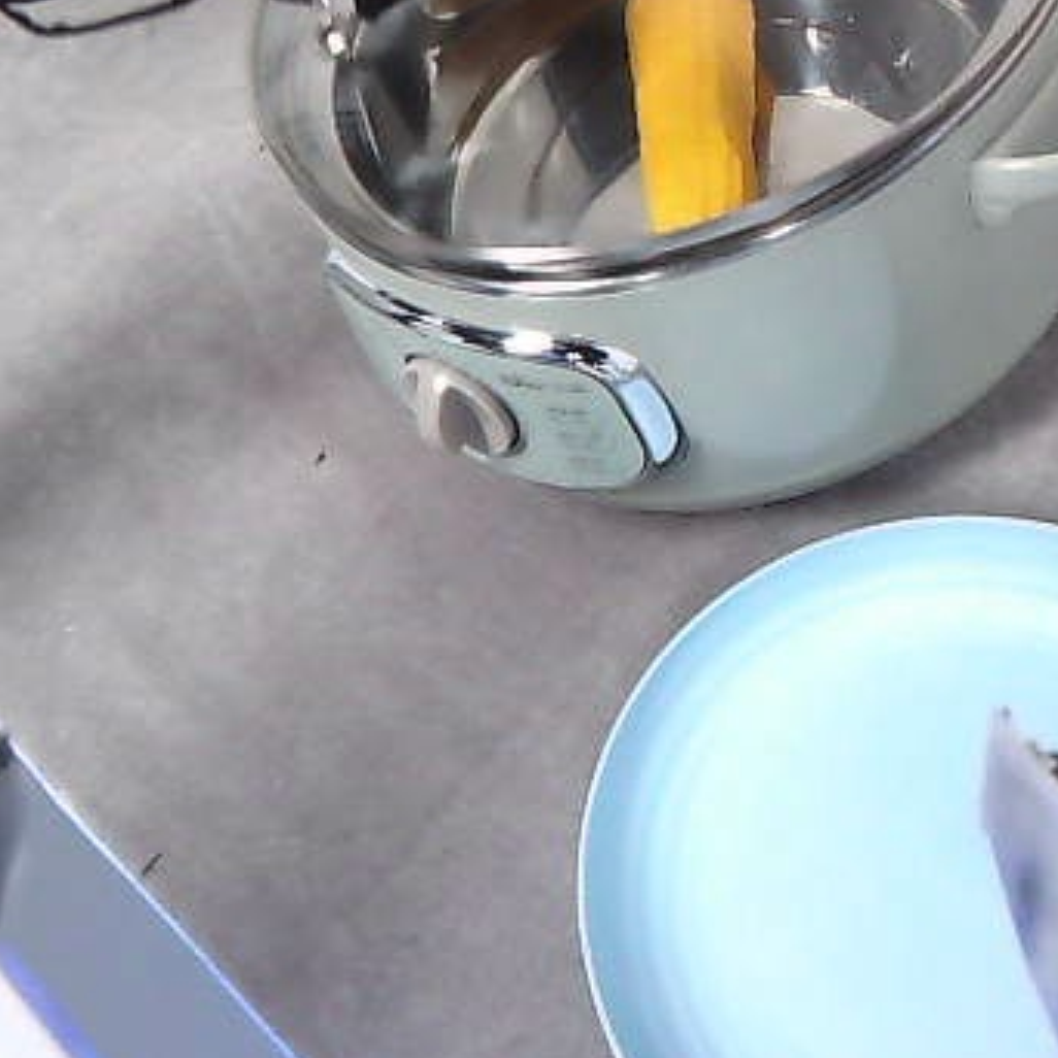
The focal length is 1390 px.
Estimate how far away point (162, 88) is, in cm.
67.8
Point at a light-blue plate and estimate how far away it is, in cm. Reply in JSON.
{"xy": [833, 1040], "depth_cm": 36.6}
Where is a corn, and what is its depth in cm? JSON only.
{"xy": [700, 91], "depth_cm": 44.1}
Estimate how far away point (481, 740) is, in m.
0.45
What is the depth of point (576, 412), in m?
0.38
